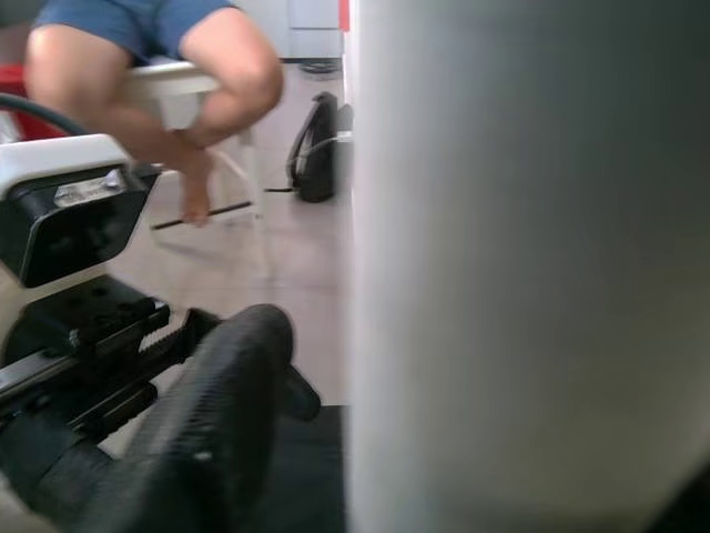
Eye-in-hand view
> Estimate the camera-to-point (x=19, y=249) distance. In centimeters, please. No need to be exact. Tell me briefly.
The range from the camera to point (x=19, y=249) is 15 cm.
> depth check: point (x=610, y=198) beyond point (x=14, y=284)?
no
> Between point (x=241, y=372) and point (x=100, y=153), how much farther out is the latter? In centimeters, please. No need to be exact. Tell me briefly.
The distance from the camera to point (x=100, y=153) exceeds that to point (x=241, y=372) by 9 cm.
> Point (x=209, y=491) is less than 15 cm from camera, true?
yes
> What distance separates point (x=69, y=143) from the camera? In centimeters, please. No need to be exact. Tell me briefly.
The estimated depth of point (x=69, y=143) from the camera is 16 cm.
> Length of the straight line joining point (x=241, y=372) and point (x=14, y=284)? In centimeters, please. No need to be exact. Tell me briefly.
Going straight from point (x=241, y=372) to point (x=14, y=284) covers 13 cm.
